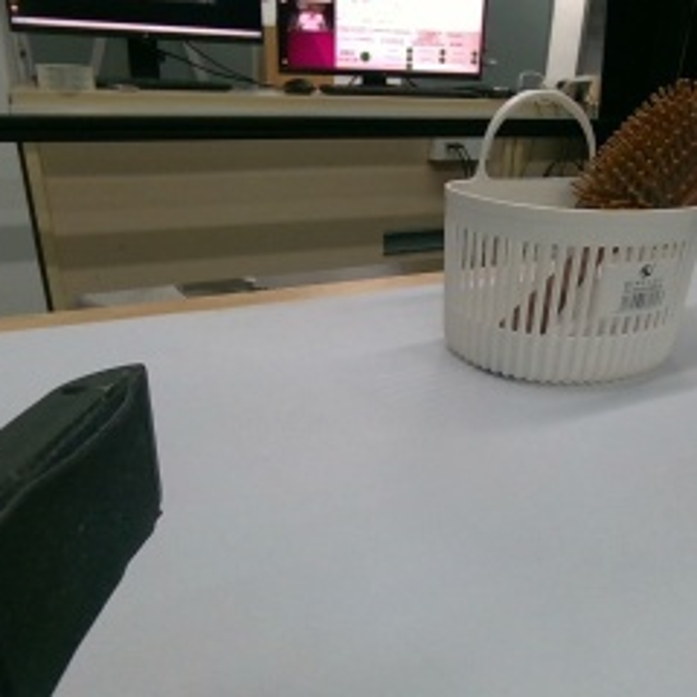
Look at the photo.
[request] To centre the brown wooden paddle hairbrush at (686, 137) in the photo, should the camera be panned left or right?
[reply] right
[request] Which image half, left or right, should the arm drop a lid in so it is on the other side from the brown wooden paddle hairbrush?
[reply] left
